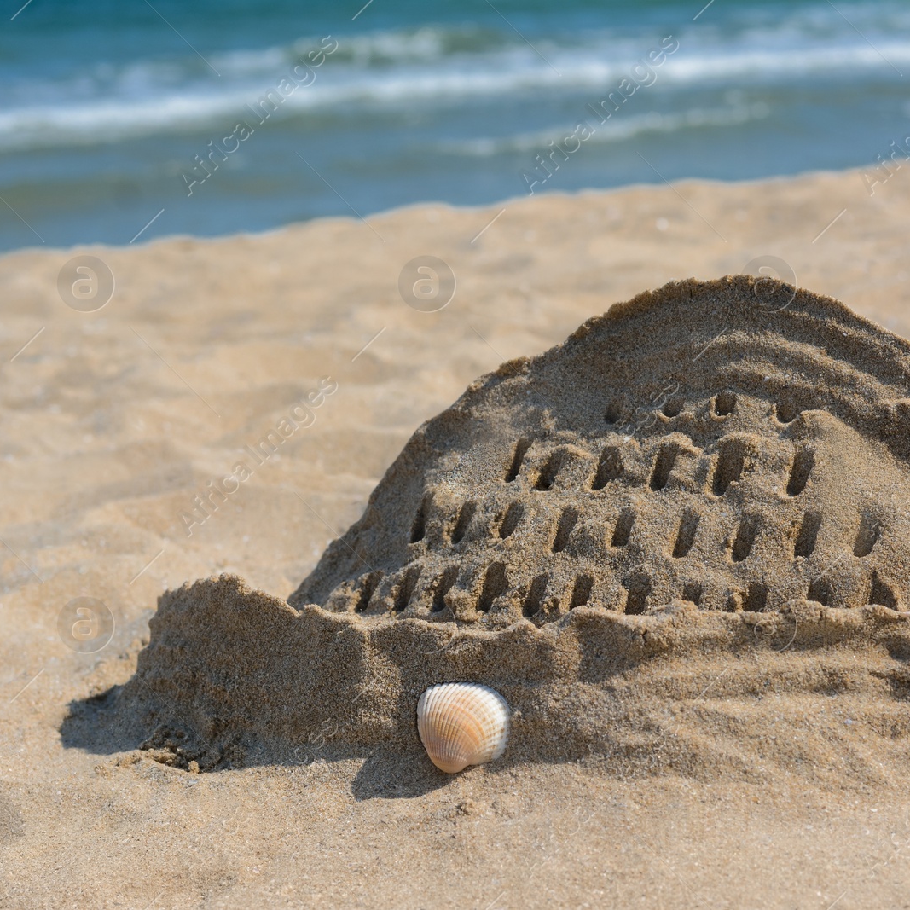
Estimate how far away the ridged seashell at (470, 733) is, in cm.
238.9
